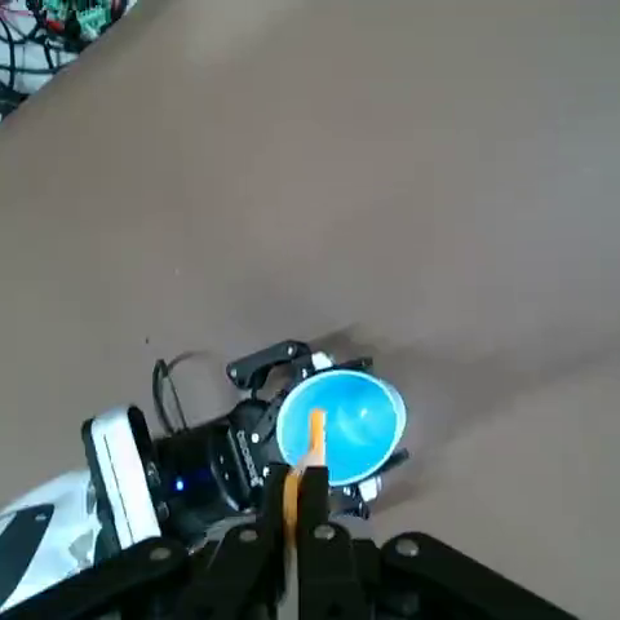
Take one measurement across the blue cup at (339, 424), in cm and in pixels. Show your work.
Real size ≈ 7.7 cm
Endpoints: (287, 398), (393, 451)
Size in the image = √((393 − 287)² + (451 − 398)²) = 119 px
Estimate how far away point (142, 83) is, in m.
0.477
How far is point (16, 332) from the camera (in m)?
0.520
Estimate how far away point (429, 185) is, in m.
0.386
